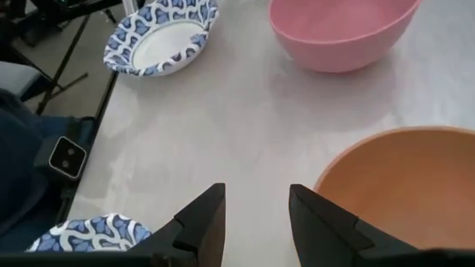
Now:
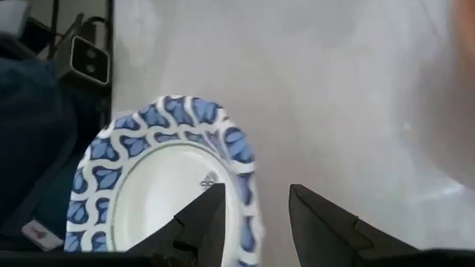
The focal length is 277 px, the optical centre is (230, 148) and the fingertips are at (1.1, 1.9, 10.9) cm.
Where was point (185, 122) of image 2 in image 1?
[126, 238]
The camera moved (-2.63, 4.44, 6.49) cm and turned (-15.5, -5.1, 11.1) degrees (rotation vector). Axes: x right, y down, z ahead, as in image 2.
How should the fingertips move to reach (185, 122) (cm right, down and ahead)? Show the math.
In image 1: (126, 238)
Lens distortion: small
Without the rotation = (126, 238) rotated by (15.5, 5.1, -11.1) degrees = (169, 174)
Parallax in y = 174 − 122 = 52 px
Pixels from centre = 174 − 148 = 26 px
Depth = (focal length × move down − pixels from centre × move ahead) ÷ parallax = (277 × 4.44 − 26 × 6.49) ÷ 52 = (1229.88 − 168.74) ÷ 52 = 1061.14 ÷ 52 = 20.4 cm
Right of the camera = (x − centre x) × depth ÷ focal length = (185 − 230) × 20.4 ÷ 277 = -3.3 cm
Down from the camera = (y − centre y) × depth ÷ focal length = (122 − 148) × 20.4 ÷ 277 = -1.9 cm
Offset = (right, down, depth) − fingertips = (-3.3, -1.9, 20.4) − (1.1, 1.9, 10.9) = (-4.4, -3.8, 9.5) cm
Between the fingers? no
